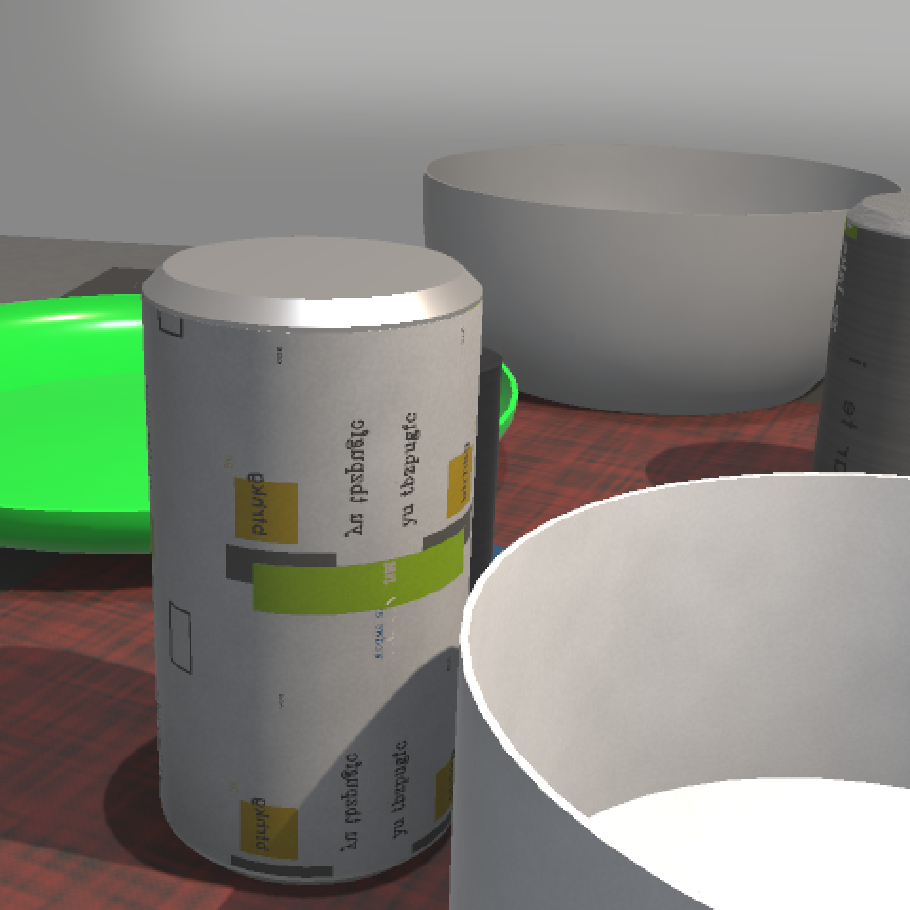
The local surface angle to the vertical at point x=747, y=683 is 1 degree.
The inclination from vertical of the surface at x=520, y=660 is 0 degrees.
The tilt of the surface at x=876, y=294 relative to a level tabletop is 90 degrees.
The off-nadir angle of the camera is 70 degrees.
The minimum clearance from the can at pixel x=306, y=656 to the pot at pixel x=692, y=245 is 10.0 inches.
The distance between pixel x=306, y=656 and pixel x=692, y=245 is 12.8 inches.
